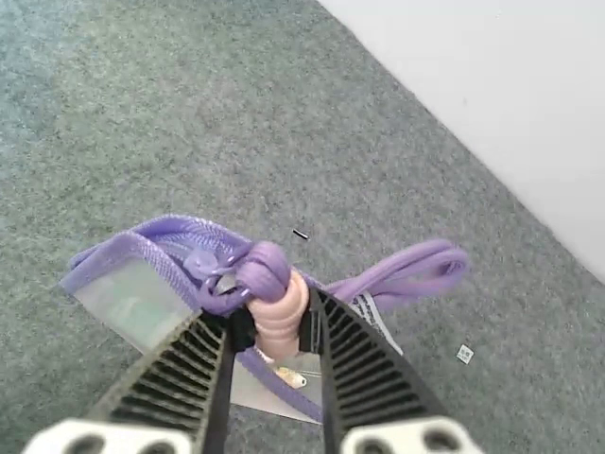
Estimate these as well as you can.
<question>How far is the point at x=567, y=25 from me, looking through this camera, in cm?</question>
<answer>36 cm</answer>
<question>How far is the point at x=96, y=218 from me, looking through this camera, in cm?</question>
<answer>38 cm</answer>
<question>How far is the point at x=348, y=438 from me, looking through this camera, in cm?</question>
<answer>8 cm</answer>
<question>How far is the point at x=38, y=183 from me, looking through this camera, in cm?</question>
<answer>38 cm</answer>
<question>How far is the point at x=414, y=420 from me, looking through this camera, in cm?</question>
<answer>8 cm</answer>
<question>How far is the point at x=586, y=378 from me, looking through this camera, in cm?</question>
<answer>40 cm</answer>
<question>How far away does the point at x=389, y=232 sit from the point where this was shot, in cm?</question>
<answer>42 cm</answer>
